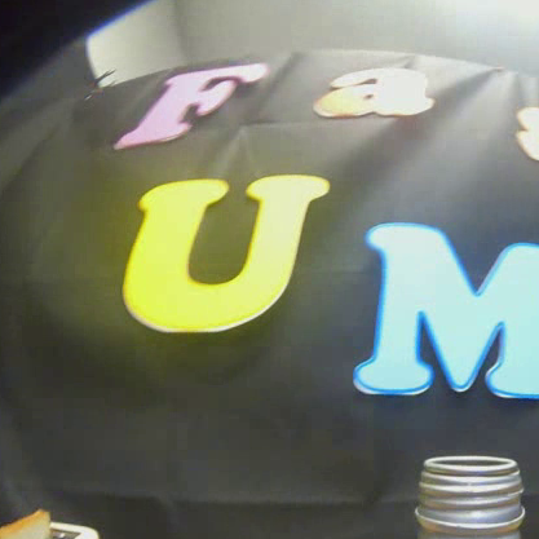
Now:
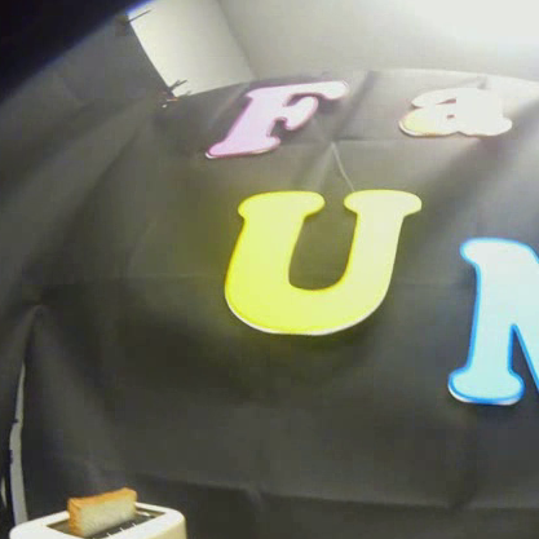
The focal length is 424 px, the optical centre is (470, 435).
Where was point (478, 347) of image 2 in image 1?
[385, 336]
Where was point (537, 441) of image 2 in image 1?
[447, 430]
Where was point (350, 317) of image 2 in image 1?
[250, 311]
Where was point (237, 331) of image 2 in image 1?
[137, 332]
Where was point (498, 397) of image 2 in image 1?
[406, 387]
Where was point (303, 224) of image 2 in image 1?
[204, 213]
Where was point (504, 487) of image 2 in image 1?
[416, 481]
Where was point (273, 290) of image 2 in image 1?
[171, 285]
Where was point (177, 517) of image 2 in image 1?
[92, 535]
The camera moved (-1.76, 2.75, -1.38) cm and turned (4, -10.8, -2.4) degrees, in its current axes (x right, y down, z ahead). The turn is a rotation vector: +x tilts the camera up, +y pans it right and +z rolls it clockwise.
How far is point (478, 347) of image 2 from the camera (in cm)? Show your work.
Match in image 1: (385, 336)
Lens distortion: too large to triangulate
Depth ≈ 61.0 cm
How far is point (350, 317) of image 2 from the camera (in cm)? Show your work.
Match in image 1: (250, 311)
Lens distortion: too large to triangulate
Depth ≈ 58.8 cm
